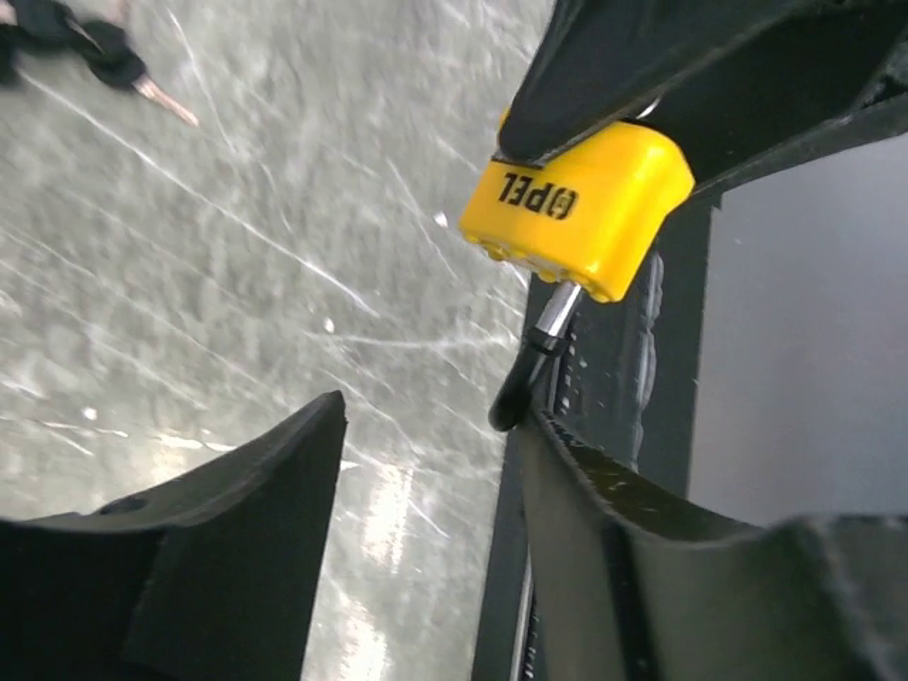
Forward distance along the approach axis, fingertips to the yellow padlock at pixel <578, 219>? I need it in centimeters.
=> 1.6 cm
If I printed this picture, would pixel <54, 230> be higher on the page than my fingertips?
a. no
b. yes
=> b. yes
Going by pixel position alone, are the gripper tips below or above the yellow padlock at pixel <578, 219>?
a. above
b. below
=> b. below
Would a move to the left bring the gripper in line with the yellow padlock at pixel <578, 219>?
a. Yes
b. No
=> b. No
